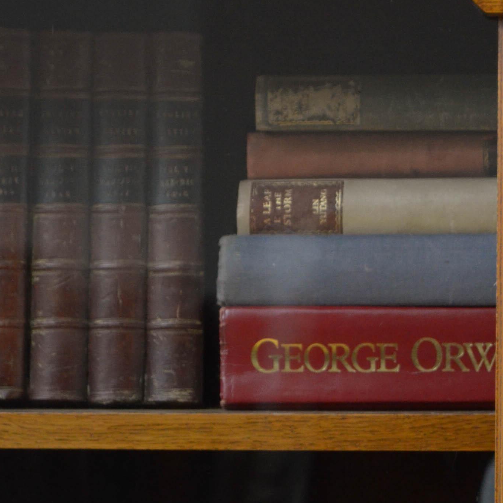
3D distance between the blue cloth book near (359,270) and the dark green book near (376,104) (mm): 82
